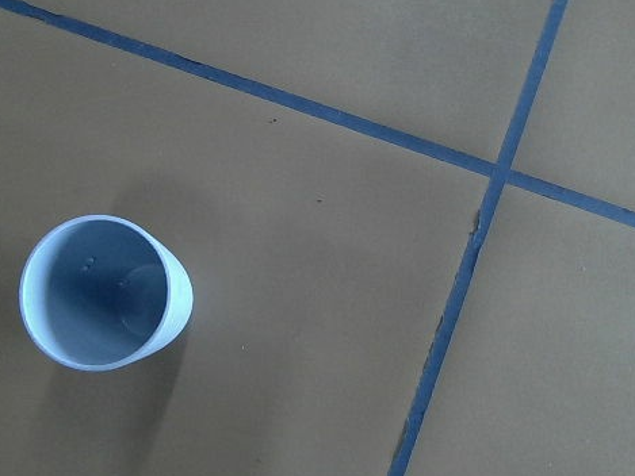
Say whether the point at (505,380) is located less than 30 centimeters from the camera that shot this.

No

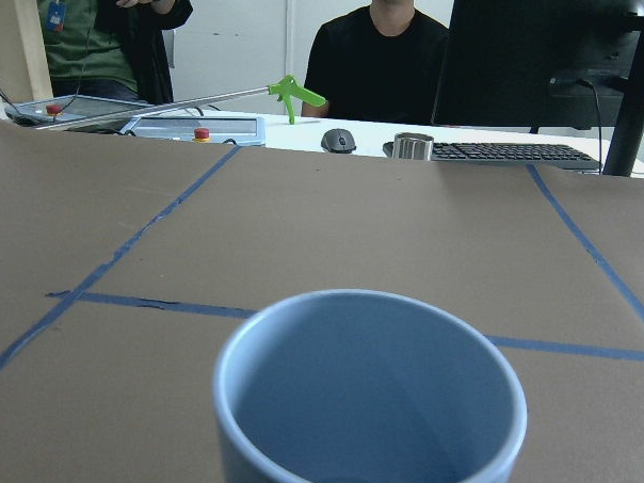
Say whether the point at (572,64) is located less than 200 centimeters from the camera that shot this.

Yes

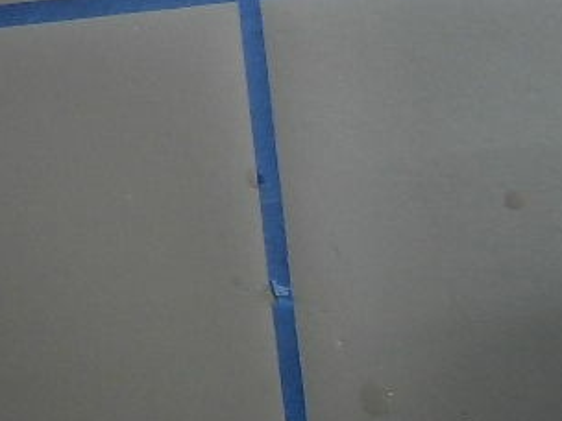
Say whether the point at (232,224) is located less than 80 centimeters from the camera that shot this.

Yes

